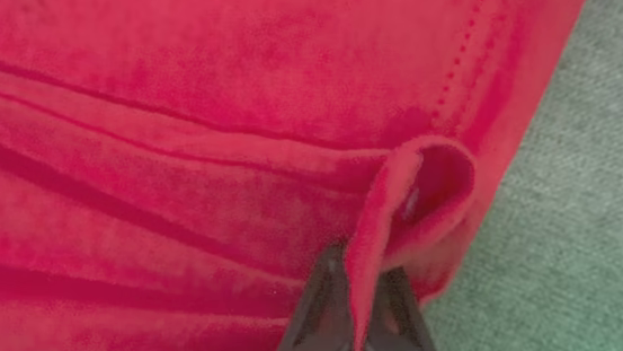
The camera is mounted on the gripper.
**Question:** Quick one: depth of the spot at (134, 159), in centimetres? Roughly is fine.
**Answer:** ~10 centimetres

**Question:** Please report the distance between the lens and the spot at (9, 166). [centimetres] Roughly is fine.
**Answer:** ~10 centimetres

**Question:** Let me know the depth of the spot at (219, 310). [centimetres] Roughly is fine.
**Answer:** ~10 centimetres

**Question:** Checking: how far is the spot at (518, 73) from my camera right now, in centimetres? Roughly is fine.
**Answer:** ~9 centimetres

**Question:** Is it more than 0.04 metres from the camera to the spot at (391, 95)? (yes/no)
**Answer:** yes

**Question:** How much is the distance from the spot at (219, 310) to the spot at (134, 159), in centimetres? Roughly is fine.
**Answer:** ~3 centimetres

